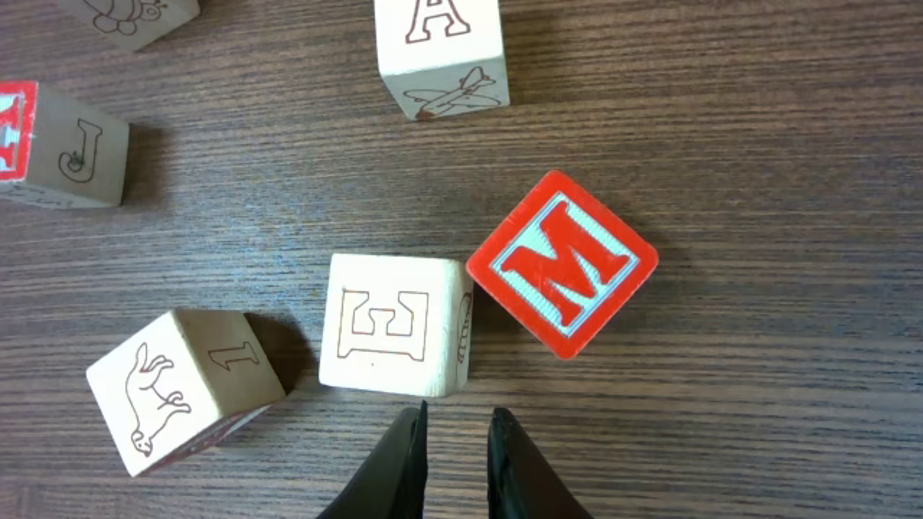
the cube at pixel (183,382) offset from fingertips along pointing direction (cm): 1.6
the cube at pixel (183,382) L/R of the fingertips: left
